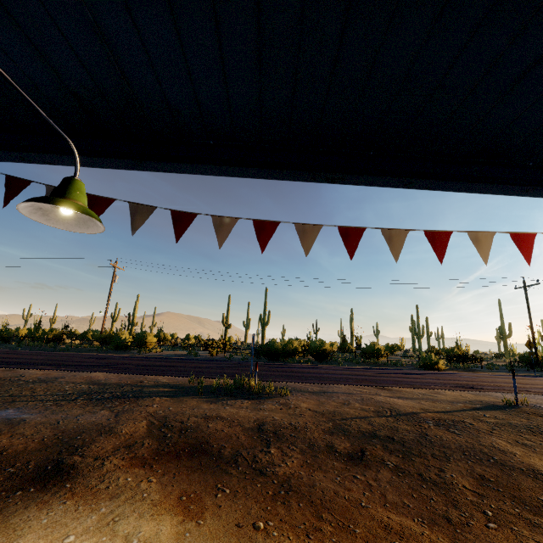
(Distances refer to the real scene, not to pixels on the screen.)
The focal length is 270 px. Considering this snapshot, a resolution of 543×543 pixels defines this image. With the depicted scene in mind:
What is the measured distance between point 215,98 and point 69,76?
141cm

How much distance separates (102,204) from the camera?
323 cm

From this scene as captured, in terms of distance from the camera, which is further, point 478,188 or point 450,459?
point 450,459

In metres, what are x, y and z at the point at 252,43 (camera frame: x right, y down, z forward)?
(-0.16, -1.89, 2.25)

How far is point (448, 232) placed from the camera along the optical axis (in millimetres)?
3156

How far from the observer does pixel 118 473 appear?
11.5 feet

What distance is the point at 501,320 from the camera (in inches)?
1634

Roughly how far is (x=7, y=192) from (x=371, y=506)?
18.8ft

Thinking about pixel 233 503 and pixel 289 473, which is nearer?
pixel 233 503

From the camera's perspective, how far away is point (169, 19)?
83.3 inches

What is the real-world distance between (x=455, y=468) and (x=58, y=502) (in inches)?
211

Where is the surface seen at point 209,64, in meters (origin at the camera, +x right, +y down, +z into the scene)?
(-0.56, -1.87, 2.45)

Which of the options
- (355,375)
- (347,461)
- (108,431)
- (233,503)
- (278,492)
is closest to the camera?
(233,503)

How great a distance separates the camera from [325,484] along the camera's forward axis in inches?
143

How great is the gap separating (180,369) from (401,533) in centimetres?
1135

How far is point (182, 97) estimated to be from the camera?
111 inches

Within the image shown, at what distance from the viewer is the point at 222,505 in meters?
3.06

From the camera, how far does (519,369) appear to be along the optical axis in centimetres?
2425

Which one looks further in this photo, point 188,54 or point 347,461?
point 347,461

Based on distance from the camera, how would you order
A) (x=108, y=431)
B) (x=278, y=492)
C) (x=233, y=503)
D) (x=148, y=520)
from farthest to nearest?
(x=108, y=431) > (x=278, y=492) > (x=233, y=503) > (x=148, y=520)

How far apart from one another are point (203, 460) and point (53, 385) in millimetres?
6903

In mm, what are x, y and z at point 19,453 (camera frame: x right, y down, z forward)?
(-3690, 2669, 3982)

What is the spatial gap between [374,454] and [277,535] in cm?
262
